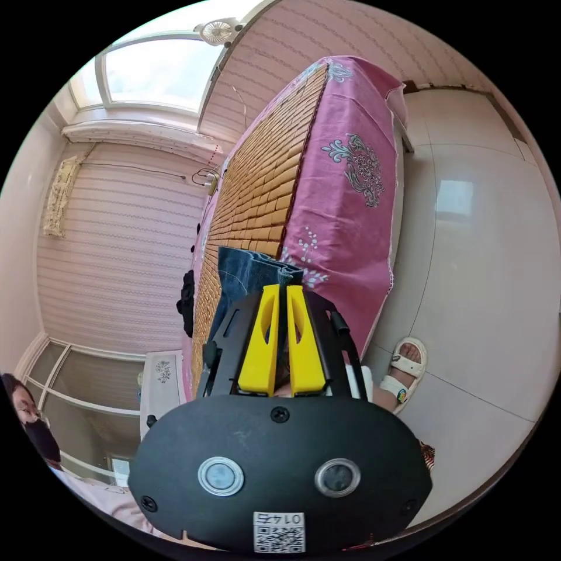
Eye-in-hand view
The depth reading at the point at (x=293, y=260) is 0.2 meters.
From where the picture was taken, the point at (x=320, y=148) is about 0.2 meters away.
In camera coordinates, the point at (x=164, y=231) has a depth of 1.6 meters.
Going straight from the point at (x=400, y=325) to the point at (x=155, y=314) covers 2.4 meters.
